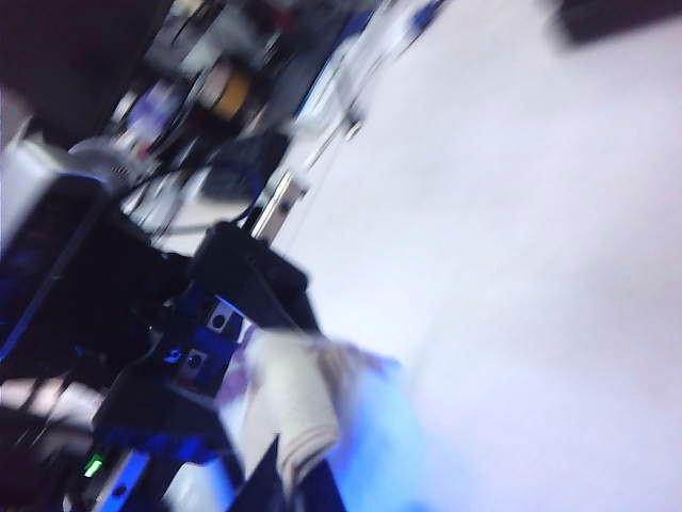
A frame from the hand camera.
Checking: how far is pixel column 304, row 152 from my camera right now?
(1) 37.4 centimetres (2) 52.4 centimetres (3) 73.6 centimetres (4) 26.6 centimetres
3
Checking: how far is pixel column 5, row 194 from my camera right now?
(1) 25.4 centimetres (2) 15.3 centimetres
2
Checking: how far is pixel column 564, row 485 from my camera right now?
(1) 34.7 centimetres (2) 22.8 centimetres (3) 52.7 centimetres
2
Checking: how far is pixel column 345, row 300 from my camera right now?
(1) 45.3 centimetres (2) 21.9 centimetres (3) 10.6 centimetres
1
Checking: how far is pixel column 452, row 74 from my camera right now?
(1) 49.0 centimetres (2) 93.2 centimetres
1
